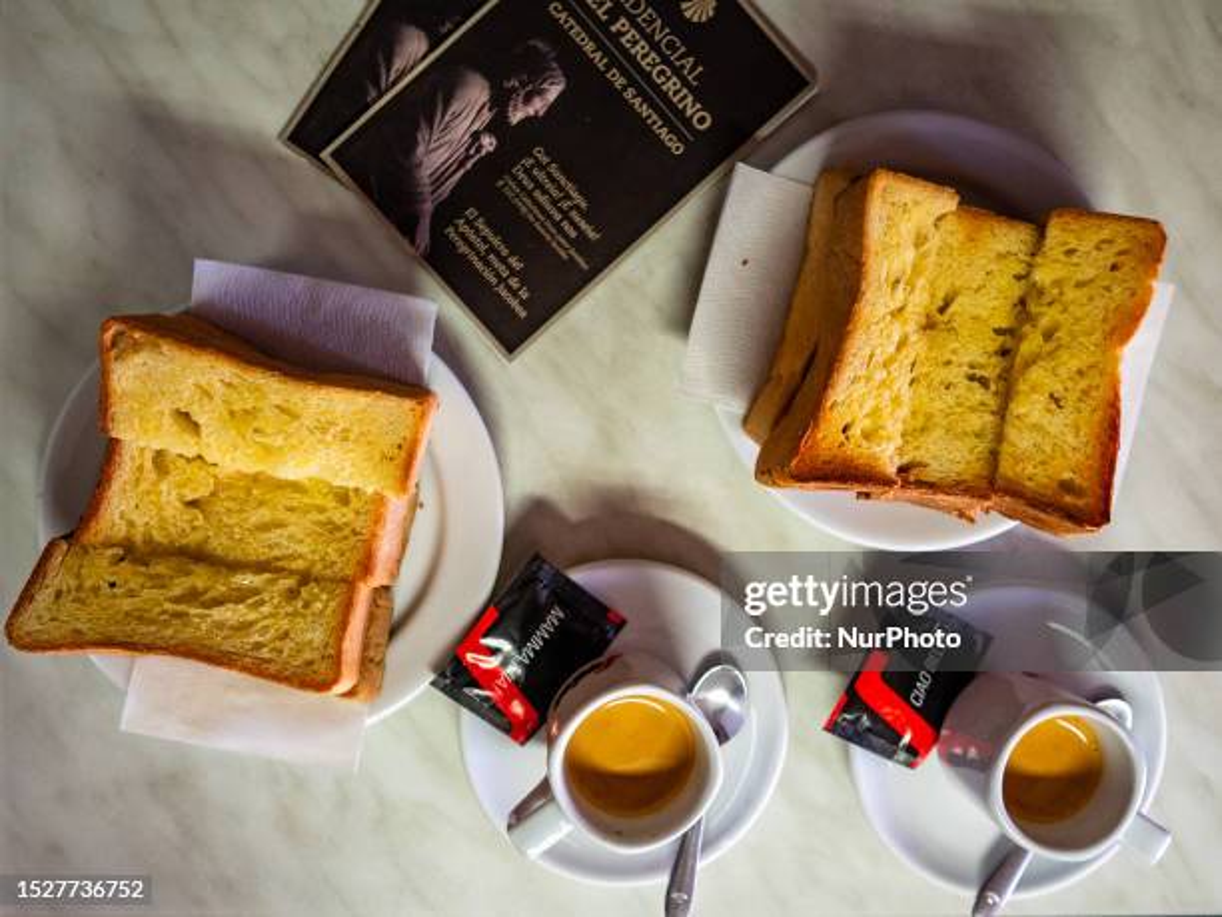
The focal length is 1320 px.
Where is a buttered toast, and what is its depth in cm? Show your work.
Pixel: (957, 354)
Endpoints: (769, 374), (1129, 338)
Size in the image = √((1129 − 769)² + (374 − 338)²) = 362 px
Physical size ≈ 12.5 cm
Depth = focal length × physical size / size in the image = 1320 × 12.5 / 362 = 45.6 cm
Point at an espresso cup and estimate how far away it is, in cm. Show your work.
Pixel: (1051, 768)
Endpoints: (955, 702), (1167, 846)
Size in the image = √((1167 − 955)² + (846 − 702)²) = 256 px
Physical size ≈ 8.9 cm
Depth = focal length × physical size / size in the image = 1320 × 8.9 / 256 = 45.9 cm
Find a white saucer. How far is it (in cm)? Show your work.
Pixel: (430, 552)
Endpoints: (38, 476), (498, 556)
Size in the image = √((498 − 38)² + (556 − 476)²) = 467 px
Physical size ≈ 16.9 cm
Depth = focal length × physical size / size in the image = 1320 × 16.9 / 467 = 47.8 cm
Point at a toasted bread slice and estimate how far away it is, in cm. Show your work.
Pixel: (258, 406)
Endpoints: (102, 366), (422, 450)
Size in the image = √((422 − 102)² + (450 − 366)²) = 331 px
Physical size ≈ 11.4 cm
Depth = focal length × physical size / size in the image = 1320 × 11.4 / 331 = 45.5 cm
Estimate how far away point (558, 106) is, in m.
0.48
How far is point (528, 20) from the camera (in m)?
0.48
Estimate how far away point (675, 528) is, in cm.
50.0
